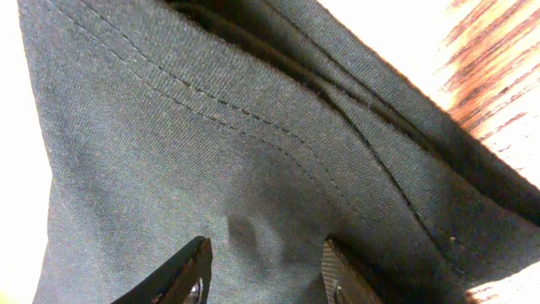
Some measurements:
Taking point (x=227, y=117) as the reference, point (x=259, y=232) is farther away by 0.9in.
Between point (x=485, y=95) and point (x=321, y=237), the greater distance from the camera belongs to point (x=321, y=237).
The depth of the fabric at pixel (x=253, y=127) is 3.0in.
